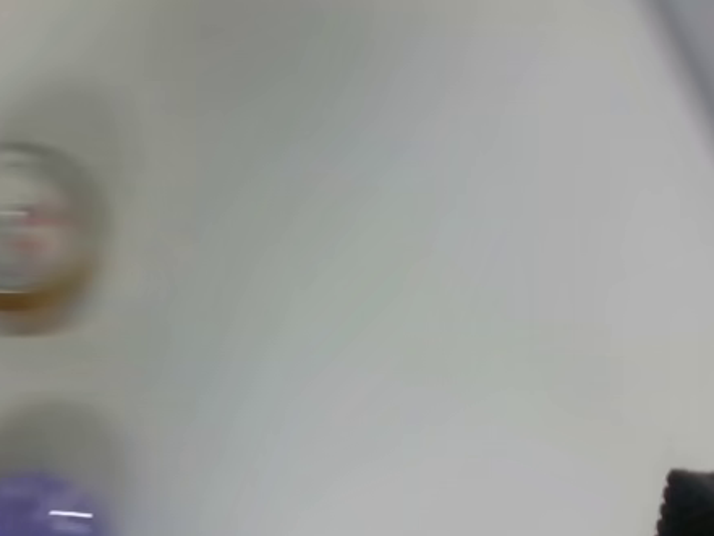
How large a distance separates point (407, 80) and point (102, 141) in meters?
0.158

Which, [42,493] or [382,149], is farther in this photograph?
[382,149]

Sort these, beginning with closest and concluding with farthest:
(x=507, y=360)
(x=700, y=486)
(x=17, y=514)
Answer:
(x=700, y=486) < (x=17, y=514) < (x=507, y=360)

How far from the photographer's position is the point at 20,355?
1.425 feet

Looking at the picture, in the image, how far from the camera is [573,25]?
545mm

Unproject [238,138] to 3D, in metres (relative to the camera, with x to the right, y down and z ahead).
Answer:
(-0.058, -0.064, 0.483)

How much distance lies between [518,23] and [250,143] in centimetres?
16.3

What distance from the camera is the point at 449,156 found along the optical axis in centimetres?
51.0

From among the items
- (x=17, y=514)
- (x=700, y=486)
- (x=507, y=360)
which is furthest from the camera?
(x=507, y=360)

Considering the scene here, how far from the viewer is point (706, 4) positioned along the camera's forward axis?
54.0cm

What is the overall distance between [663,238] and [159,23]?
281 mm

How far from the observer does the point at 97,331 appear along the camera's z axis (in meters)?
0.445

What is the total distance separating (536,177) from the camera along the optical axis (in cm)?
51.9

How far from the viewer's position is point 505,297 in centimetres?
50.0

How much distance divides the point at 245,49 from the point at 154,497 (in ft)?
0.731

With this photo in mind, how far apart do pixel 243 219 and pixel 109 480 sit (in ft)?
0.449

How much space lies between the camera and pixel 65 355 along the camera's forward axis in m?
0.439

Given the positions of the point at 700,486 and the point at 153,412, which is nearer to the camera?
the point at 700,486

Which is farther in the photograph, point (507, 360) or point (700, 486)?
point (507, 360)

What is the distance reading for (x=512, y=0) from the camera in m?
0.539

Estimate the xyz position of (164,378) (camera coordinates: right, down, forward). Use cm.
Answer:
(-8.8, 5.1, 44.8)

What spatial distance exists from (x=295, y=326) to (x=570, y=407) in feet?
0.469

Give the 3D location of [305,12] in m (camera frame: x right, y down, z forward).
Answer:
(-0.027, -0.130, 0.507)
